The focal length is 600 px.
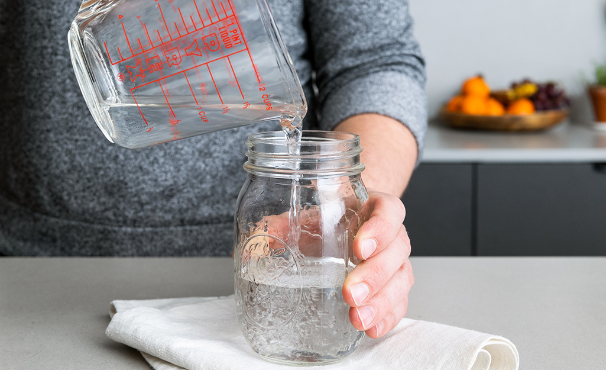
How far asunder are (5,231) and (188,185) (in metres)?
0.35

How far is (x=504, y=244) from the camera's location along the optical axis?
1.79m

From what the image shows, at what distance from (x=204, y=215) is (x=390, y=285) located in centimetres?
55

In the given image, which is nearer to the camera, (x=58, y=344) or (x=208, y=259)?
(x=58, y=344)

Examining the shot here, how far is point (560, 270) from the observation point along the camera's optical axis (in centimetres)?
86

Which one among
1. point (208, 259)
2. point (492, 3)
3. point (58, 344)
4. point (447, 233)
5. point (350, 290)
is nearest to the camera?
point (350, 290)

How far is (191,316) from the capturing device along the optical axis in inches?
25.8

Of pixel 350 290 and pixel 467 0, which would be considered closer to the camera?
pixel 350 290

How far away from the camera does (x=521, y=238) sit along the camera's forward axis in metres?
1.79

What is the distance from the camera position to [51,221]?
1.05m

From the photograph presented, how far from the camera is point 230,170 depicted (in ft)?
3.42

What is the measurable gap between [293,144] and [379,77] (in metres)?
0.48

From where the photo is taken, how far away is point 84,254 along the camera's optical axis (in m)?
1.07

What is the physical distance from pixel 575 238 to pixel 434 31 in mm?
1001

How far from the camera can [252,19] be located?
503 mm

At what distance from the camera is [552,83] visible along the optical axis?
2.22m

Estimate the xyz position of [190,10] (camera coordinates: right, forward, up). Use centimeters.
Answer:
(-10, 52, 15)

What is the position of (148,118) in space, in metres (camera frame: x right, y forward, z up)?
(-0.15, 0.56, 0.06)

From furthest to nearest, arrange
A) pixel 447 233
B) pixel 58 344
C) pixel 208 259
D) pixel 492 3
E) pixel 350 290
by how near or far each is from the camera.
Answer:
pixel 492 3 → pixel 447 233 → pixel 208 259 → pixel 58 344 → pixel 350 290

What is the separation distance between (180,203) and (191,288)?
28 centimetres

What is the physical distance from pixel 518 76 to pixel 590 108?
30 cm

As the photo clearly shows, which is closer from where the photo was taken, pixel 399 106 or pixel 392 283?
pixel 392 283

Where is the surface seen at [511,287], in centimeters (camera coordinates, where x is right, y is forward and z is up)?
(28, 79, -14)
